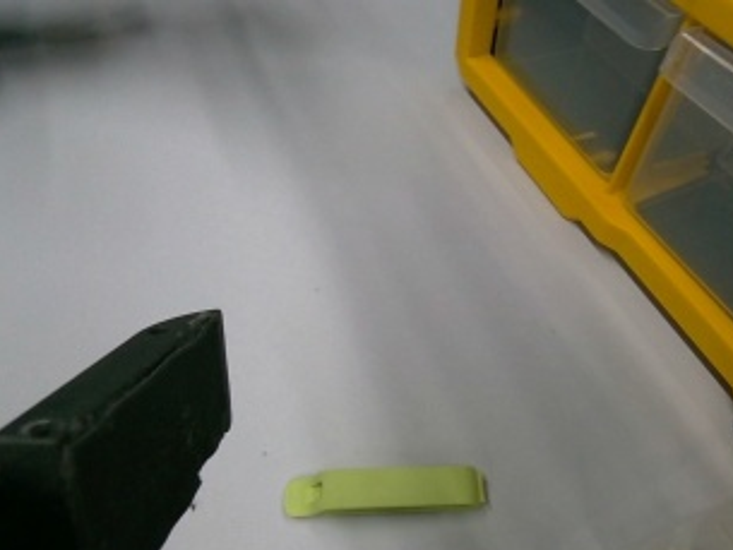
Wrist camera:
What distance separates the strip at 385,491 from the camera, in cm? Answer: ~17.5 cm
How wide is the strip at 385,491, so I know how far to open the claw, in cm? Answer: ~1.4 cm
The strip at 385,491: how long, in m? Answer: ~0.070 m
